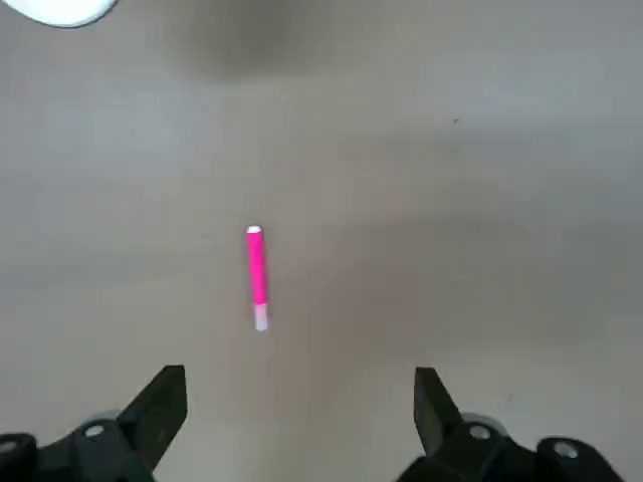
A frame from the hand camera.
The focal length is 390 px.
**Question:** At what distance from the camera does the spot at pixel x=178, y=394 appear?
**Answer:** 13.5 centimeters

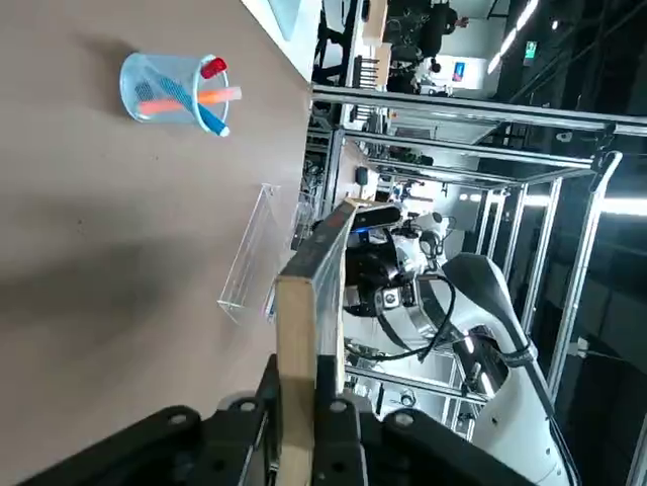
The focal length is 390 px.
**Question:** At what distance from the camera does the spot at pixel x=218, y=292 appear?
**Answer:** 82.7 centimeters

